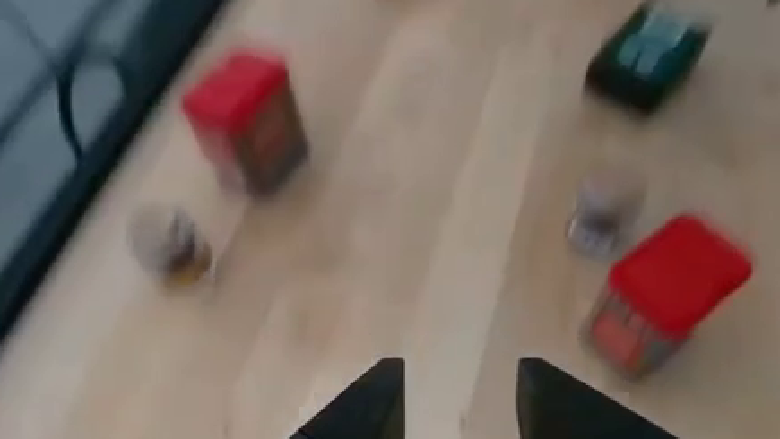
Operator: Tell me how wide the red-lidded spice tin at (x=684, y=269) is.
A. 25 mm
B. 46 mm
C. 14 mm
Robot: B
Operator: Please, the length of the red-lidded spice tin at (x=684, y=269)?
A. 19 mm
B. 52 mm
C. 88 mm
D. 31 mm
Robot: C
